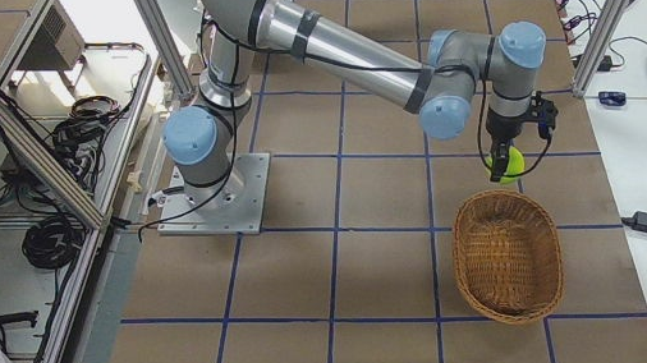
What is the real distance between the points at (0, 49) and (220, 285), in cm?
115.7
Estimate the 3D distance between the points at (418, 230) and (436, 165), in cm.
21.6
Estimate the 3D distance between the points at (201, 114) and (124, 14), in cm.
50.4
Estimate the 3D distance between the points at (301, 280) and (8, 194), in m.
1.728
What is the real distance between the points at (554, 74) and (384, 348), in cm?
101.6
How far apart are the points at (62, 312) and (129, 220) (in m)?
0.533
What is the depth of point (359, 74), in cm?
73.6
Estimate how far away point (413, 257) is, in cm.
114.4
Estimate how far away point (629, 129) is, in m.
1.449
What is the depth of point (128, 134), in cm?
223.6
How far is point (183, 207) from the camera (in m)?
1.194
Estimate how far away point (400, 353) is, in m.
1.028
